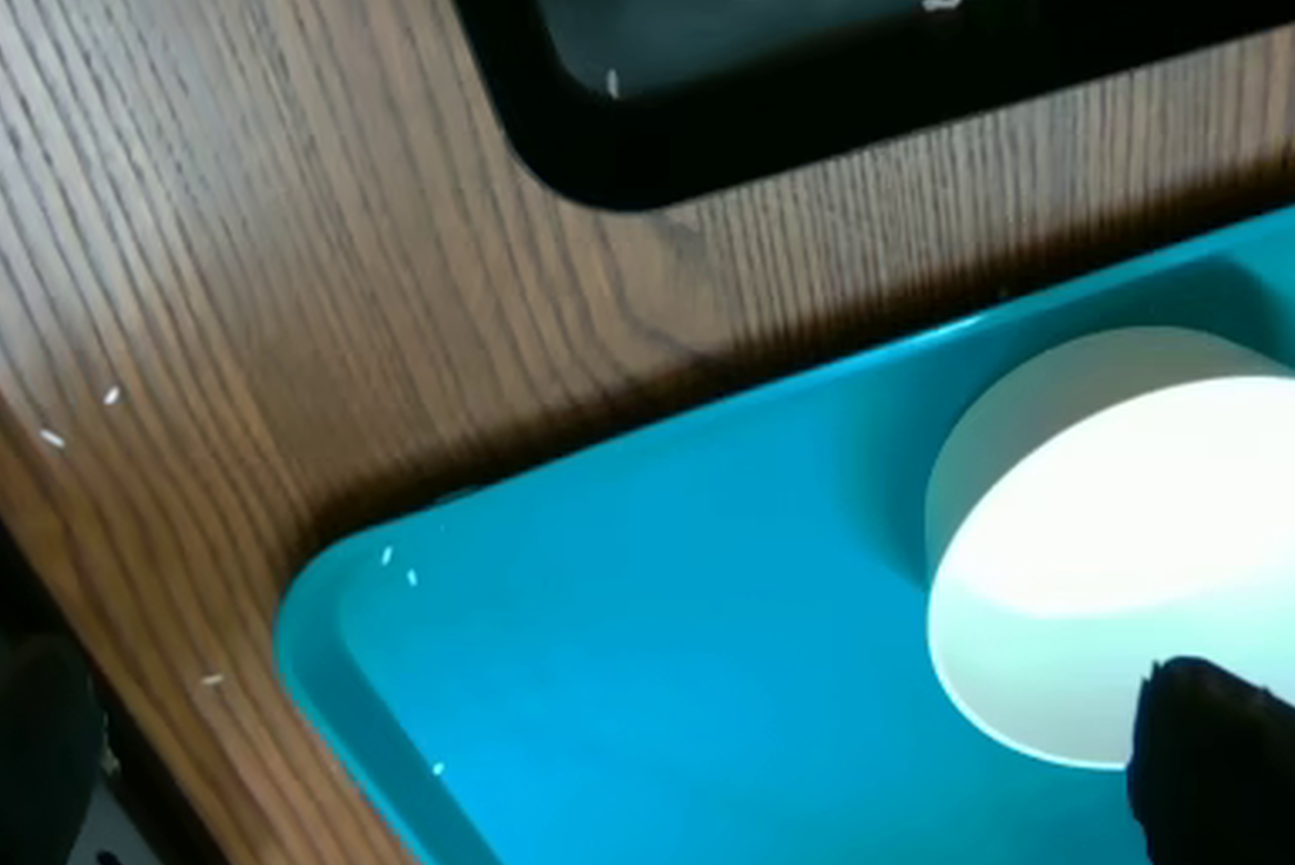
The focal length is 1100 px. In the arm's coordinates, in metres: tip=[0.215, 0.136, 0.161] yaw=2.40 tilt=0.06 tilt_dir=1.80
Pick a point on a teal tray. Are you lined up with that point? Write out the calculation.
Teal tray: at (603, 658)
Where the gripper would land: (581, 123)
Error right in the picture ≈ 0.005 m
Error up in the picture ≈ -0.170 m
Picture right, in the arm's axes = (cos(yaw), sin(yaw)) = (cos(2.40), sin(2.40)) = (-0.737, 0.675)
Picture up, in the arm's axes = (-sin(yaw), cos(yaw)) = (-0.675, -0.737)
Move = error right × picture right + error up × picture up = 0.005 × (-0.737, 0.675) + (-0.170) × (-0.675, -0.737) = (0.111, 0.129) m
New position = tip + move = (0.215, 0.136) + (0.111, 0.129) = (0.326, 0.265) m
Length of the move = √(0.111² + 0.129²) = 0.170 m
Lined up (within 0.02 m)? 0.170 ≥ 0.02, so no
